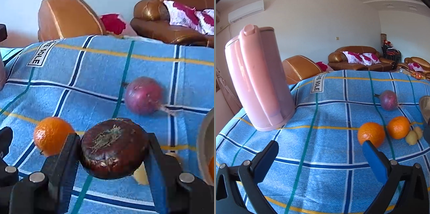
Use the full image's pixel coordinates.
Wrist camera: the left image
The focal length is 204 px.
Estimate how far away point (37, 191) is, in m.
0.07
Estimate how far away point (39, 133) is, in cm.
18.7
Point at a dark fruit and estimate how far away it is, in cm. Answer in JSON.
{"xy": [115, 148], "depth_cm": 9.8}
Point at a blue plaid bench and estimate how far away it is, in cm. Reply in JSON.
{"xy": [94, 64], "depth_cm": 33.0}
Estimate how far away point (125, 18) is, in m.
2.57
